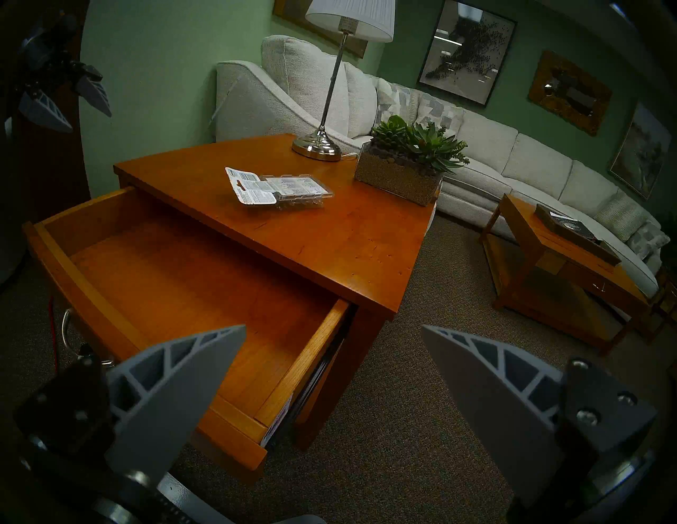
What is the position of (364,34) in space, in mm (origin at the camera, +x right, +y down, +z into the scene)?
(77, -568, 570)

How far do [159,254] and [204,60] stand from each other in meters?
0.88

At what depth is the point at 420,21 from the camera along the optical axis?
7.288ft

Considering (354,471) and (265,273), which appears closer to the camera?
(265,273)

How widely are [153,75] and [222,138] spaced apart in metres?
0.36

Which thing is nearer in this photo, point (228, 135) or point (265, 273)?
point (265, 273)

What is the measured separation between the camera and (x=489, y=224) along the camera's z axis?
1960 mm

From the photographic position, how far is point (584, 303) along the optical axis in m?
1.54

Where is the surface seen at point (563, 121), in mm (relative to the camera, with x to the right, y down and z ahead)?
(2420, -1468, 2192)

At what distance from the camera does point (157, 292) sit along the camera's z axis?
0.35 m

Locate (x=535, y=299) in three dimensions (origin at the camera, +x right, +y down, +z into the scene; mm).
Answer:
(1212, 238, 1410)

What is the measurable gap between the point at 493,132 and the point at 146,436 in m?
3.13

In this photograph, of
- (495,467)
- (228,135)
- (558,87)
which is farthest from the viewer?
(558,87)

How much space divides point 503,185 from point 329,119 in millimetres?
1670

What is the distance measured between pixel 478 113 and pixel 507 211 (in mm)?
1501

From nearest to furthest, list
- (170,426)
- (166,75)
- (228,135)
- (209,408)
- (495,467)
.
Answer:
(170,426) < (209,408) < (495,467) < (166,75) < (228,135)

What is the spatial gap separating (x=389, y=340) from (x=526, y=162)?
2.51m

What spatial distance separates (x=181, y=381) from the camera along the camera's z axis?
66 millimetres

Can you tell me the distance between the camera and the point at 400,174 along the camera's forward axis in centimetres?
59.9

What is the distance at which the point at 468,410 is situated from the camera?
75 millimetres

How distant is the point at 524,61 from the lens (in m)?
2.08

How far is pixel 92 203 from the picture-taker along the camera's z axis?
35.8cm

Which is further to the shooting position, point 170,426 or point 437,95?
point 437,95
